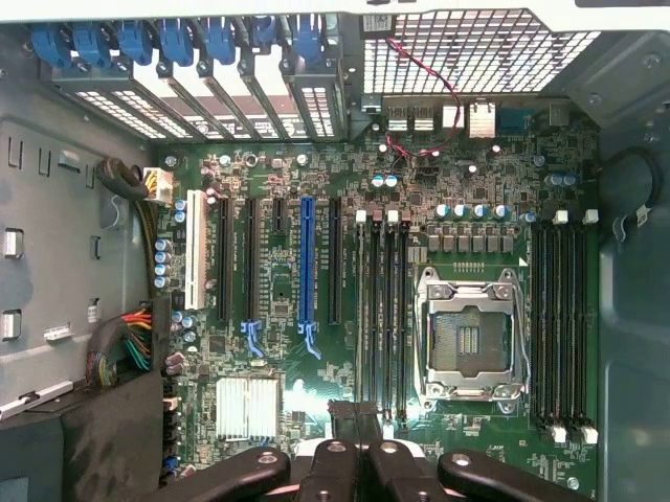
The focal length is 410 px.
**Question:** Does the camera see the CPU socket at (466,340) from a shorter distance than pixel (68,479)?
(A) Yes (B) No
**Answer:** (B) No

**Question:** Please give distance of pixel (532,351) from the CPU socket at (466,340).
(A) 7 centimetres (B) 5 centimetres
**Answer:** (B) 5 centimetres

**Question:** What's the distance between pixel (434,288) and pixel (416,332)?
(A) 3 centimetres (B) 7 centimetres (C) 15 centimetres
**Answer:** (A) 3 centimetres

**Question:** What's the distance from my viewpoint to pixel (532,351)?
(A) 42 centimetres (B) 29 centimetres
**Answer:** (B) 29 centimetres

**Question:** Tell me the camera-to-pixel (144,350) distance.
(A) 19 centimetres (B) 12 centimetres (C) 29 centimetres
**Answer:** (C) 29 centimetres

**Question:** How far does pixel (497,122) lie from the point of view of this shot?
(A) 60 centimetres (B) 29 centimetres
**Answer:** (B) 29 centimetres

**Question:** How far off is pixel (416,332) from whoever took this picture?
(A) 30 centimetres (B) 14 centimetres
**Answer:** (A) 30 centimetres

